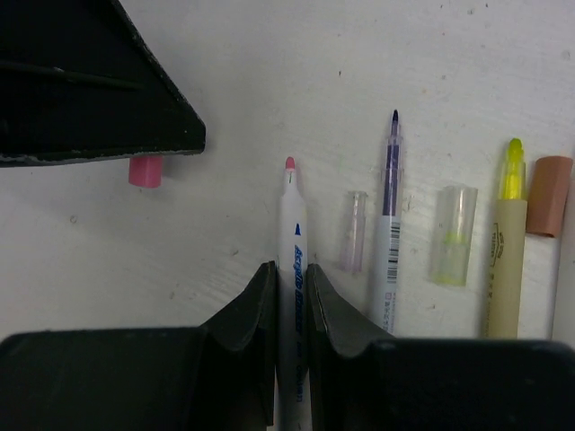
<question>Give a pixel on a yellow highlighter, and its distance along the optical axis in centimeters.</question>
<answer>(508, 242), 13.1 centimeters</answer>
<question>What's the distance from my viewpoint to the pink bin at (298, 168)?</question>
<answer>There isn't a pink bin in this view.</answer>
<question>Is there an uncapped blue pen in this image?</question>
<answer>yep</answer>
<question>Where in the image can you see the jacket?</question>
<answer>No jacket in view, so I can't say.</answer>
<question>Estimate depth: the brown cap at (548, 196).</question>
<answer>Close to 13.1 centimeters.</answer>
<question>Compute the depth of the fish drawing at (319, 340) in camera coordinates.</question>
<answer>I don't see the fish drawing anywhere in the frame.</answer>
